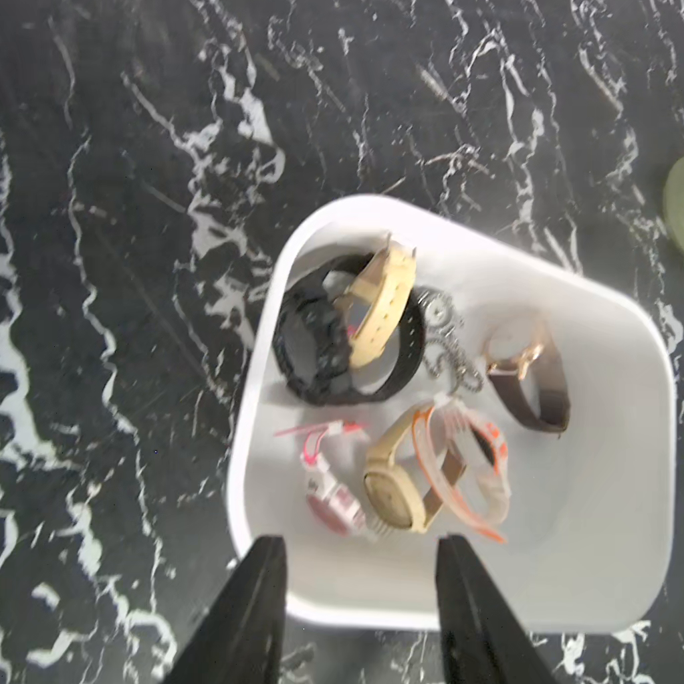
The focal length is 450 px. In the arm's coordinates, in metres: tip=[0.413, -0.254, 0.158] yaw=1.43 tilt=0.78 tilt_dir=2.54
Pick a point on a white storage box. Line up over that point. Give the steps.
White storage box: pixel (578, 570)
Where the gripper would land: (251, 473)
Gap right in the image ~ 0.185 m
Gap up in the image ~ -0.057 m
Image right, in the arm's axes = (cos(yaw), sin(yaw)) = (cos(1.43), sin(1.43)) = (0.140, 0.990)
Image up, in the arm's axes = (-sin(yaw), cos(yaw)) = (-0.990, 0.140)
Move = gap right * image right + gap up * image up = 0.185 * (0.140, 0.990) + (-0.057) * (-0.990, 0.140) = (0.082, 0.175) m
Goal = tip + move = (0.413, -0.254) + (0.082, 0.175) = (0.495, -0.079) m
Length of the move = sqrt(0.082**2 + 0.175**2) = 0.193 m
Lined up already (within 0.02 m)? 0.193 >= 0.02, so no
